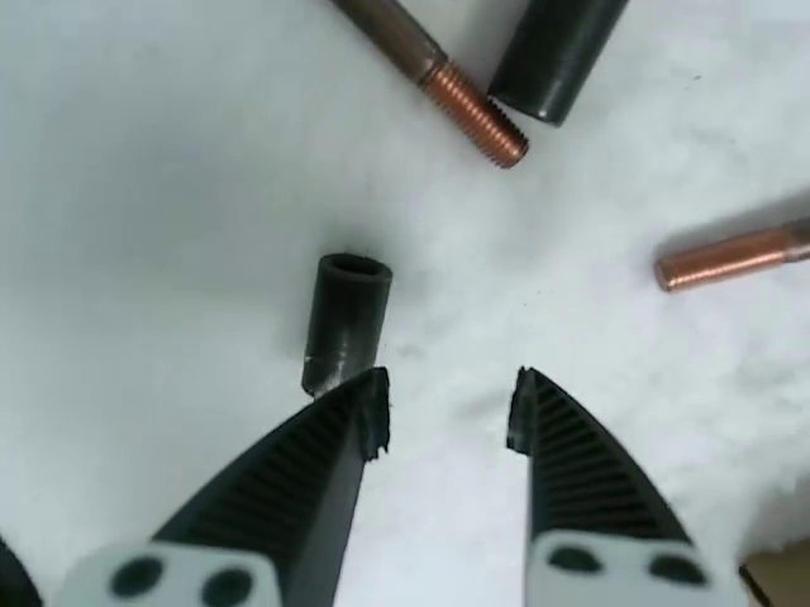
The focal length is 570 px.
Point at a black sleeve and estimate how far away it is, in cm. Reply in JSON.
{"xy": [344, 323], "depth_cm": 13.4}
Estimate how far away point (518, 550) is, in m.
0.179
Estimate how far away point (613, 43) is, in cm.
12.8
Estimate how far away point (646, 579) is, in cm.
7.1
